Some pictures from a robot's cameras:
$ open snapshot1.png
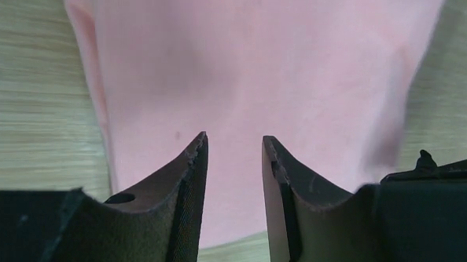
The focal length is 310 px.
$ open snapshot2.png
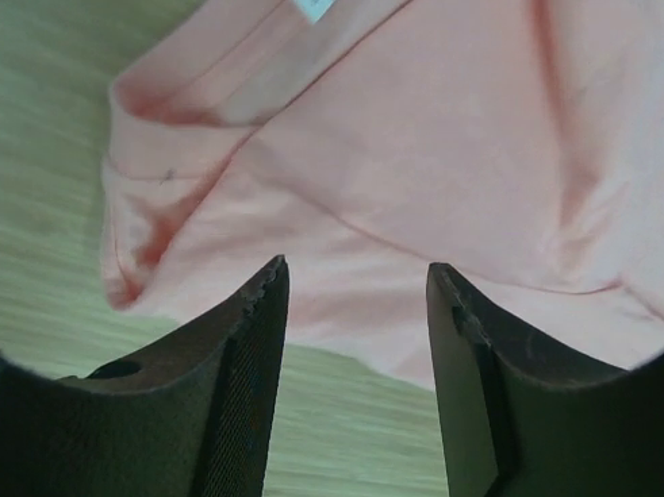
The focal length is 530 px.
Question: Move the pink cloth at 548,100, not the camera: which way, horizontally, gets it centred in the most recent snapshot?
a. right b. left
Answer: b.

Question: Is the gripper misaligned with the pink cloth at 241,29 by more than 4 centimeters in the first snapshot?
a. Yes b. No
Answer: b.

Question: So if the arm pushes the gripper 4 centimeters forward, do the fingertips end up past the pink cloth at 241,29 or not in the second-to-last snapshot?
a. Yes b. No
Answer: b.

